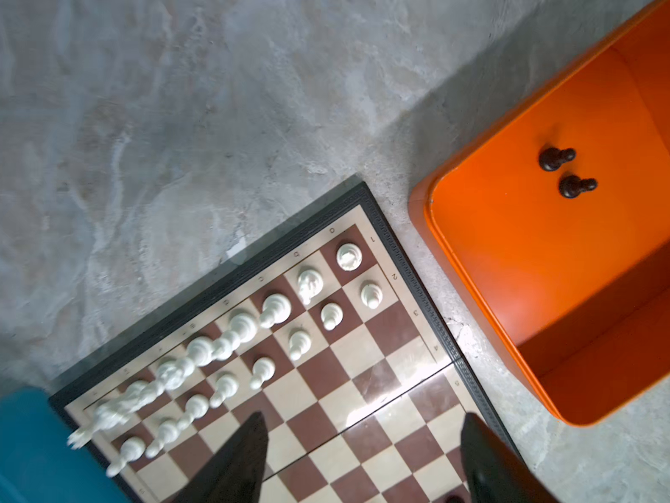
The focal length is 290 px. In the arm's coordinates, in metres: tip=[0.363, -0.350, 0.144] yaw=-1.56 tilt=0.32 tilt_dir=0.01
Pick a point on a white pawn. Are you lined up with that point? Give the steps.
White pawn: at (263, 366)
Going straight down, the gripper lands at: (360, 309)
Gap right in the image ≈ -0.071 m
Gap up in the image ≈ -0.037 m
Image right, in the arm's axes = (cos(yaw), sin(yaw)) = (cos(-1.56), sin(-1.56)) = (0.011, -1.000)
Image up, in the arm's axes = (-sin(yaw), cos(yaw)) = (1.000, 0.011)
Move = gap right × image right + gap up × image up = -0.071 × (0.011, -1.000) + (-0.037) × (1.000, 0.011) = (-0.038, 0.071) m
Target = tip + move = (0.363, -0.350) + (-0.038, 0.071) = (0.325, -0.279) m
Distance to move = √((-0.038)² + 0.071²) = 0.081 m
Lined up (within 0.02 m)? 0.081 ≥ 0.02, so no
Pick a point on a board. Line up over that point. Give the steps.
Board: at (364, 407)
Going straight down, the gripper lands at: (360, 309)
Gap right in the image ≈ 0.003 m
Gap up in the image ≈ -0.075 m
Image right, in the arm's axes = (cos(yaw), sin(yaw)) = (cos(-1.56), sin(-1.56)) = (0.011, -1.000)
Image up, in the arm's axes = (-sin(yaw), cos(yaw)) = (1.000, 0.011)
Move = gap right × image right + gap up × image up = 0.003 × (0.011, -1.000) + (-0.075) × (1.000, 0.011) = (-0.075, -0.004) m
Target = tip + move = (0.363, -0.350) + (-0.075, -0.004) = (0.288, -0.354) m
Distance to move = √((-0.075)² + (-0.004)²) = 0.075 m
Already lined up (within 0.02 m)? 0.075 ≥ 0.02, so no
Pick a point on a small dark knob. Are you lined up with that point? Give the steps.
Small dark knob: at (554, 158)
Going straight down, the gripper lands at: (360, 309)
Gap right in the image ≈ 0.137 m
Gap up in the image ≈ 0.103 m
Image right, in the arm's axes = (cos(yaw), sin(yaw)) = (cos(-1.56), sin(-1.56)) = (0.011, -1.000)
Image up, in the arm's axes = (-sin(yaw), cos(yaw)) = (1.000, 0.011)
Move = gap right × image right + gap up × image up = 0.137 × (0.011, -1.000) + 0.103 × (1.000, 0.011) = (0.105, -0.136) m
Target = tip + move = (0.363, -0.350) + (0.105, -0.136) = (0.468, -0.486) m
Distance to move = √(0.105² + (-0.136)²) = 0.172 m
Lined up (within 0.02 m)? 0.172 ≥ 0.02, so no
